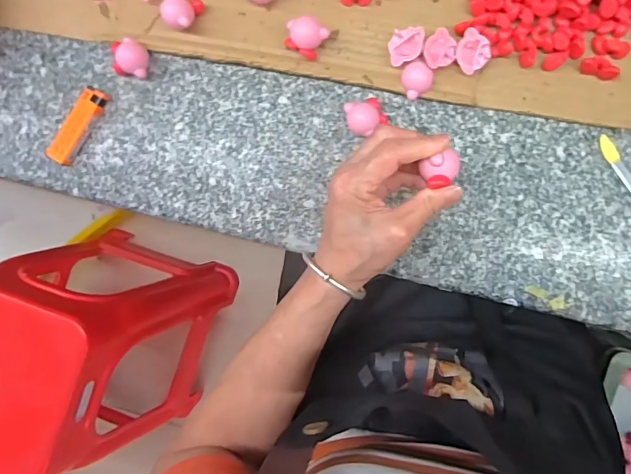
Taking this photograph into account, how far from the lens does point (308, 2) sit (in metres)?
0.40

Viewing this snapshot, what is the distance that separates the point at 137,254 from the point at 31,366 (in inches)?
16.97

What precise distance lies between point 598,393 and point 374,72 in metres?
0.41

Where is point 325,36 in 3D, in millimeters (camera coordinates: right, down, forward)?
(10, -180, 380)

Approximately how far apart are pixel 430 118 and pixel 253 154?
171 mm

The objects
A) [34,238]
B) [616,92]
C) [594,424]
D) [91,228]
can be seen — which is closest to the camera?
[616,92]

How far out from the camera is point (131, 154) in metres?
0.45

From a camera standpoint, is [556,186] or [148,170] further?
[148,170]

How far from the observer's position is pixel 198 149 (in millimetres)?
437

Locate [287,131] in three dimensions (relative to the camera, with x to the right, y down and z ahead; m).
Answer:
(-0.026, -0.103, 0.419)

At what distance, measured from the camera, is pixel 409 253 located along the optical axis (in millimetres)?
401

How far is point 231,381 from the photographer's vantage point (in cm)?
35.6

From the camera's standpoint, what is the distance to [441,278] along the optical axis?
397 mm

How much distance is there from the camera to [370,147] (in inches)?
12.16

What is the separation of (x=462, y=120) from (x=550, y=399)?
26.3 cm

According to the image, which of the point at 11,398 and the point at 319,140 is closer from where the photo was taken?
the point at 319,140

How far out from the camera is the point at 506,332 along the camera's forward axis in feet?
1.51

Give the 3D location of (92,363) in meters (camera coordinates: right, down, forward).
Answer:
(-0.361, 0.201, 0.778)

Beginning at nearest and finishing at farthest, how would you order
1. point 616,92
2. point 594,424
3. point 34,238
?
point 616,92
point 594,424
point 34,238

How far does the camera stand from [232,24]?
413 millimetres

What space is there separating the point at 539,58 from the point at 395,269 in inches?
9.02

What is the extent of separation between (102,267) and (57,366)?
1.735 feet
